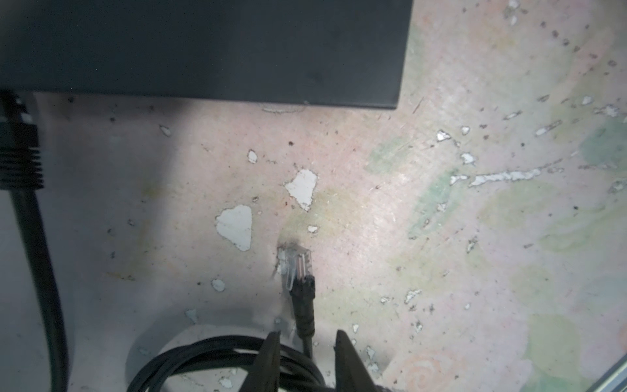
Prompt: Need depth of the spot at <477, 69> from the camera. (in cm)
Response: 9.4cm.

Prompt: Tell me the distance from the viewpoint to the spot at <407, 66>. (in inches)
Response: 3.6in.

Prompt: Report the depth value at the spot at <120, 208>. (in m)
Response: 0.095m.

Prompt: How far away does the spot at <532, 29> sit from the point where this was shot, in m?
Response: 0.092m.

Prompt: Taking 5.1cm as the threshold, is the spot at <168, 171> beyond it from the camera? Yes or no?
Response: Yes.

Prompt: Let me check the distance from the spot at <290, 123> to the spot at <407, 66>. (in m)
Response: 0.050m.

